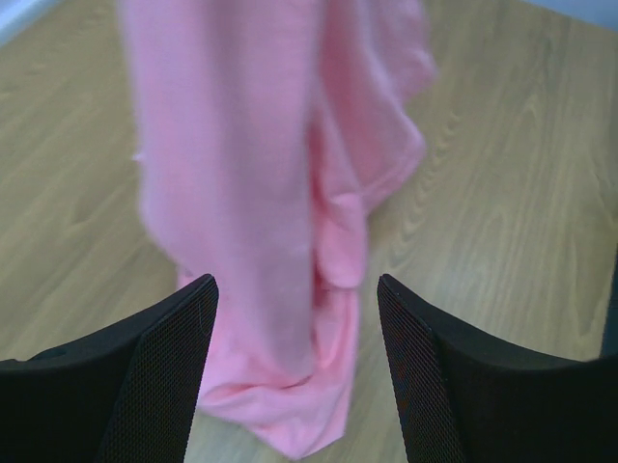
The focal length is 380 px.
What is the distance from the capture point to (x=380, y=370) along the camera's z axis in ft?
0.996

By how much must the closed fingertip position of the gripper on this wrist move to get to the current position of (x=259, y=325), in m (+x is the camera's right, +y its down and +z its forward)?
(-0.029, 0.042, 0.099)

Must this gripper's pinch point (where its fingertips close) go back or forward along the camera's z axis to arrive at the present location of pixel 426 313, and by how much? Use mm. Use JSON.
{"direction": "back", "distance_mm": 47}

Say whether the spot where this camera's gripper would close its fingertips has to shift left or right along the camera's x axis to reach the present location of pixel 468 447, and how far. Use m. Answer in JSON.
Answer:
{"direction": "right", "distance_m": 0.035}

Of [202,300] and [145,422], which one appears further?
[202,300]

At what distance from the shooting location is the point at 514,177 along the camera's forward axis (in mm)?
392

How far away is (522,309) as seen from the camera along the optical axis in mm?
332

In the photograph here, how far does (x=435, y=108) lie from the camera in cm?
42.6

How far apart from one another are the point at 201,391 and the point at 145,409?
19.2 centimetres

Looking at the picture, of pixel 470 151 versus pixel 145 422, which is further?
pixel 470 151

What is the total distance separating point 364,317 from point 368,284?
1.20 inches

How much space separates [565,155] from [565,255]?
0.123m

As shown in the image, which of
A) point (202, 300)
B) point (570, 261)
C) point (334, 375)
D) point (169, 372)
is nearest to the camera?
point (169, 372)

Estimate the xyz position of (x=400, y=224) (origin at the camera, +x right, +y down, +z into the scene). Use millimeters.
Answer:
(84, -12, 361)

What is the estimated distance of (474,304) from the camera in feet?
1.086

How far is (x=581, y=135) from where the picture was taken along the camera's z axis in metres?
0.422

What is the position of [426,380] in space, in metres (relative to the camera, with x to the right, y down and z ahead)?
(0.027, 0.034, 0.088)

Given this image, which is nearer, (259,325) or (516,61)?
(259,325)

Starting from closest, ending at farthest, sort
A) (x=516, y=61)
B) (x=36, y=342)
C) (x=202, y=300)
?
(x=202, y=300), (x=36, y=342), (x=516, y=61)

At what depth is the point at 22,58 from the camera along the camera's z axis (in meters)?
0.432

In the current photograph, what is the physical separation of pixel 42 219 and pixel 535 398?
41.0 cm

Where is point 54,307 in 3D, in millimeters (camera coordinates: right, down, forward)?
(-215, 59, 313)

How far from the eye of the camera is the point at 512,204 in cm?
37.7

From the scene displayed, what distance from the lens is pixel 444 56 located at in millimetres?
465

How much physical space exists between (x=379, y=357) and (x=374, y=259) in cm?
8.5

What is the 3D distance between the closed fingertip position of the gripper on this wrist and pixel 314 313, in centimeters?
17.1

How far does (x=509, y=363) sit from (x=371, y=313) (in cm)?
26.3
